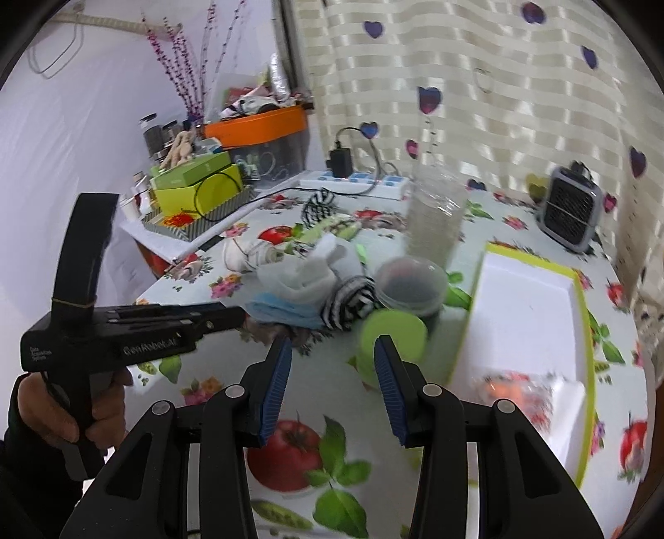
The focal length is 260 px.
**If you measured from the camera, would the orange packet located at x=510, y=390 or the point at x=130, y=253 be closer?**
The orange packet located at x=510, y=390.

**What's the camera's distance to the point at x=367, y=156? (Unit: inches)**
23.8 inches.

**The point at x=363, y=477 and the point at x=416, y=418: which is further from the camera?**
The point at x=363, y=477.

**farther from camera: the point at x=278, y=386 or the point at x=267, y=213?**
The point at x=267, y=213.

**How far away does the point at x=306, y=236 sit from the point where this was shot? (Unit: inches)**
14.2 inches.

